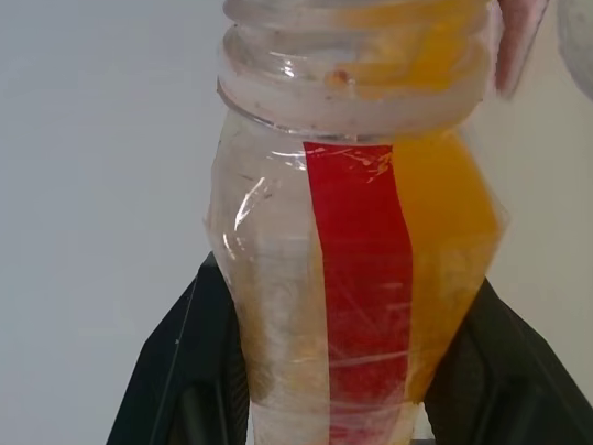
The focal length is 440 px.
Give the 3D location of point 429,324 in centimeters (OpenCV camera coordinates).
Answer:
(1.9, 1.5, 6.3)

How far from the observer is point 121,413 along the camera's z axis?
59mm

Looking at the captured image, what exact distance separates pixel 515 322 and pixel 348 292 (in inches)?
1.04

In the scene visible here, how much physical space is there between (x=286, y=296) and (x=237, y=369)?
1.5 cm

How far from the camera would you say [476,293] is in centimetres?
6.5

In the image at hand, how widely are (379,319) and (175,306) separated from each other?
1.23 inches

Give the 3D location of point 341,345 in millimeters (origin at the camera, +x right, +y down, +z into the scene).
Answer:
(7, 18, 64)

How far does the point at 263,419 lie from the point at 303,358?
0.02m

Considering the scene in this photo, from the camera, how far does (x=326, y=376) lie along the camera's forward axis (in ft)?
0.22

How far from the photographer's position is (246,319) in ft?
0.22

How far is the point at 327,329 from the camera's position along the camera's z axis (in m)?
0.06

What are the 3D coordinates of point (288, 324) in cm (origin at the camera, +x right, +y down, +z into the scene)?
(-0.1, 1.5, 6.3)

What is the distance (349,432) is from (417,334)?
26 millimetres

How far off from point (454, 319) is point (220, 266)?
36 mm

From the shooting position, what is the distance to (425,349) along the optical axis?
2.60 inches

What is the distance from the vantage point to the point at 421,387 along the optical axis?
72mm

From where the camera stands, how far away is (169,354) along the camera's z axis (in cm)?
6.1

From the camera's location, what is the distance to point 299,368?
6.8cm
